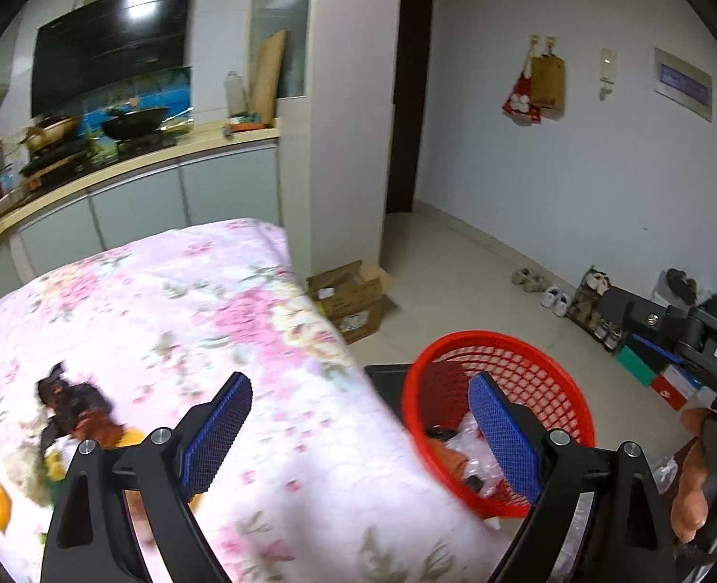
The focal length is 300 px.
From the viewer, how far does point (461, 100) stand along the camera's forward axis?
167.0cm

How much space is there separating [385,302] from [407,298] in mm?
120

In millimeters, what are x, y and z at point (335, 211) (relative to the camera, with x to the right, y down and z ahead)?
(-79, -279, 1009)

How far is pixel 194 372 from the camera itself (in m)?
0.22

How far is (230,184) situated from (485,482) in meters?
1.13

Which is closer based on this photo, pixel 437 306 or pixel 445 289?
pixel 437 306

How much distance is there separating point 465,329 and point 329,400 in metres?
1.19

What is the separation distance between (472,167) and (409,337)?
1385 millimetres

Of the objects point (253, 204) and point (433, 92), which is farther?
point (433, 92)

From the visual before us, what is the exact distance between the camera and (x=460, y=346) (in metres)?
0.30

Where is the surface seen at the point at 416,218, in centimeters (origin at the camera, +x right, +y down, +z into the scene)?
(46.8, -58.5, 229.3)

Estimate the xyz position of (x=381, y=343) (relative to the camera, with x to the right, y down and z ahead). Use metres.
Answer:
(0.094, 0.210, 1.191)

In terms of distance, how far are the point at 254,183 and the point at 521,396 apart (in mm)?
1088

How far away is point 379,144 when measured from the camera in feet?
3.10

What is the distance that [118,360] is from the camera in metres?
0.21

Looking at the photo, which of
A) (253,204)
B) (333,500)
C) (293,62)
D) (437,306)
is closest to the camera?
(333,500)

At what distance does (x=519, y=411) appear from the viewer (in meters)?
0.08

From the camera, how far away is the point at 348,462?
170mm

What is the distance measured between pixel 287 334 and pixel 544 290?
1755 millimetres

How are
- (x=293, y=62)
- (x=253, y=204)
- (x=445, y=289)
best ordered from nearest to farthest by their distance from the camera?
(x=293, y=62), (x=253, y=204), (x=445, y=289)

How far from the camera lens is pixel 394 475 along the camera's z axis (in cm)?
16.4

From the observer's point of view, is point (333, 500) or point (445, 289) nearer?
point (333, 500)

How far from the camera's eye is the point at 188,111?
43.30 inches
